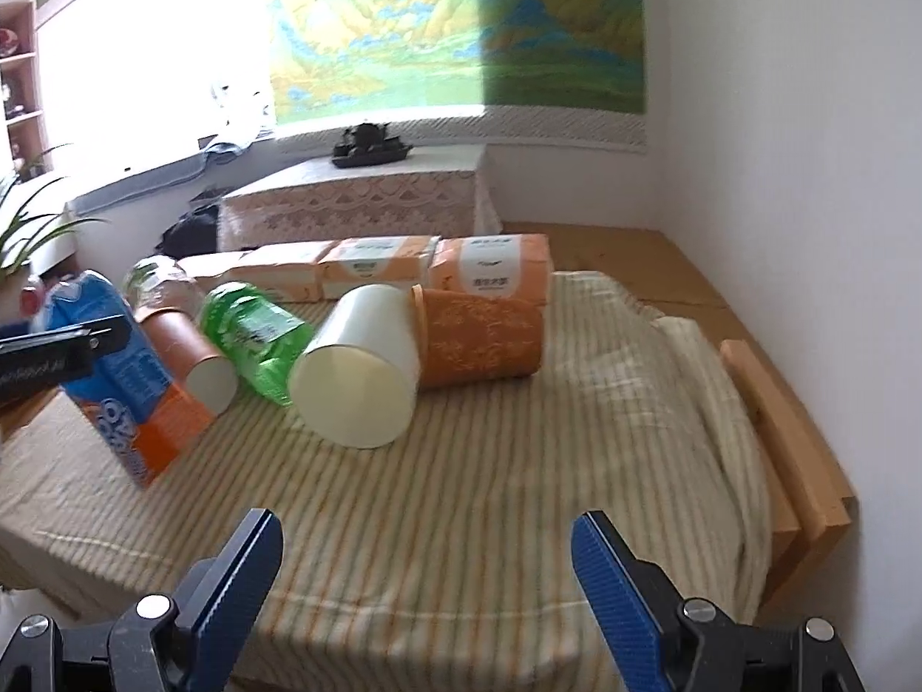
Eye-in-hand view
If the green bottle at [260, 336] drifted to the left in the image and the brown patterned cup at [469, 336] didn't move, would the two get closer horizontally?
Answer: no
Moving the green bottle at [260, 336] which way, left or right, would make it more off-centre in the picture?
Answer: left
